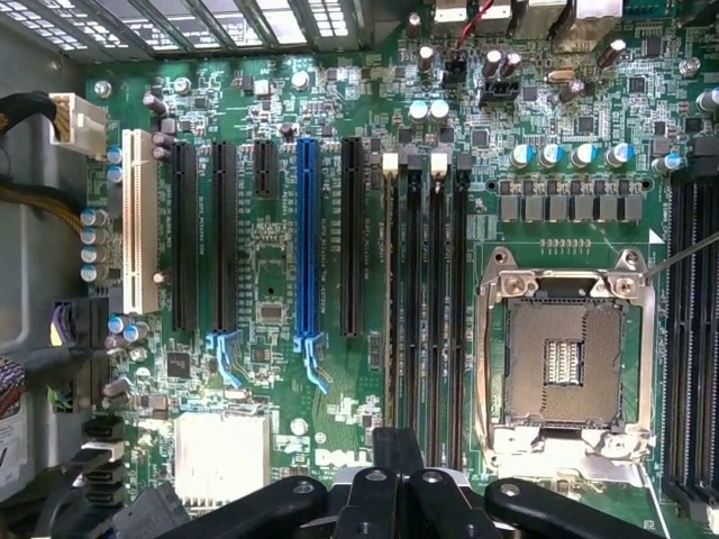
the CPU socket @ (565, 361) to the spot at (53, 511) dist (inches): 9
the CPU socket @ (565, 361) z distance from camera (inches): 8
the spot at (315, 311) z distance from camera (inches): 8
the spot at (53, 511) range from camera (inches): 7
the spot at (132, 188) depth value (inches): 8
the spot at (319, 177) to the spot at (465, 292) straight line (inches): 3
